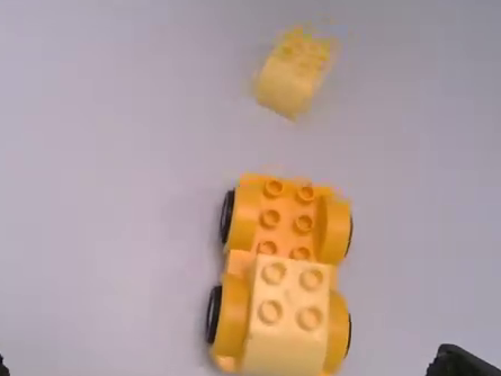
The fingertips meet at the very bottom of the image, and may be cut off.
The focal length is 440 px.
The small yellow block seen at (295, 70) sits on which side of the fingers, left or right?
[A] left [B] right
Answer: B
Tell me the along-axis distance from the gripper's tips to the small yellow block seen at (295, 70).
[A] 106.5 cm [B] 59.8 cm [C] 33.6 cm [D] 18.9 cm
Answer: D
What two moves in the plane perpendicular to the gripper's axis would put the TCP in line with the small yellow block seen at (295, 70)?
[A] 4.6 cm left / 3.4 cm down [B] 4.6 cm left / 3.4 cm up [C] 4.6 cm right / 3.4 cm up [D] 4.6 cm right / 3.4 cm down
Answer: C
